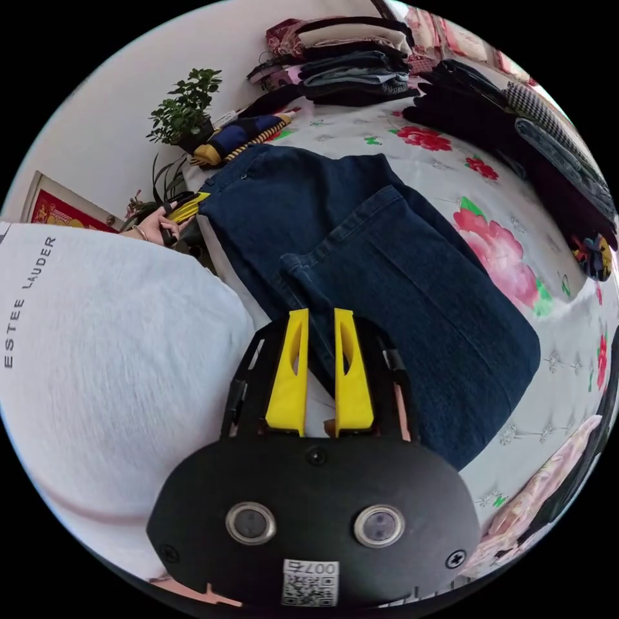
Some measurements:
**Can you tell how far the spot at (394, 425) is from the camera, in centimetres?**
5.4cm

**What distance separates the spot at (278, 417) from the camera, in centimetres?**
6.0cm

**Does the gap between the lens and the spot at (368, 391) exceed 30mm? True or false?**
True

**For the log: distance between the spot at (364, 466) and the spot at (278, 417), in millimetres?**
35mm

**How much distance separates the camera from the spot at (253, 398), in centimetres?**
6.7cm

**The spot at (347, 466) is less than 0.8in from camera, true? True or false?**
False

